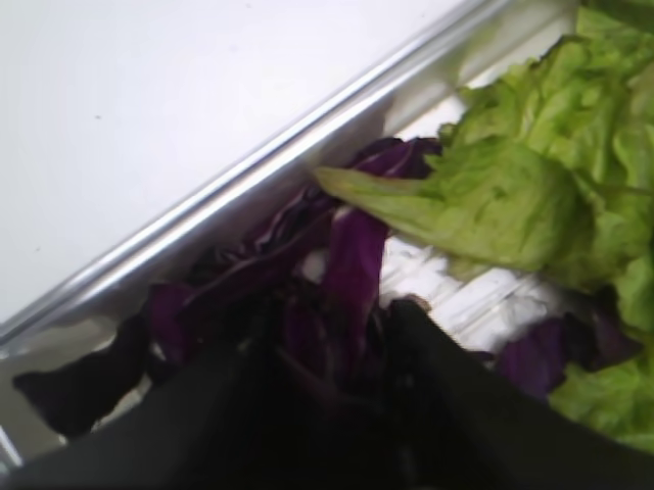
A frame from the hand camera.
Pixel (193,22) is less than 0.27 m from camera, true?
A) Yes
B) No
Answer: A
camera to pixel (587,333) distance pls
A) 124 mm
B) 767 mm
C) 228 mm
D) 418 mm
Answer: A
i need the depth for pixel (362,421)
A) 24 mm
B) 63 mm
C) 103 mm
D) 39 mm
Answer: C
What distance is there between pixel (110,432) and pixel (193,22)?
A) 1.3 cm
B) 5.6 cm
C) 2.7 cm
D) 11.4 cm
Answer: D
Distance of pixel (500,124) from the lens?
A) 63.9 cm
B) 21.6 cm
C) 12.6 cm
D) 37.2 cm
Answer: C
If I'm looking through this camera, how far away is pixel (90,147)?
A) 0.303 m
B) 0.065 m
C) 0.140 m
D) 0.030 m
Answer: C
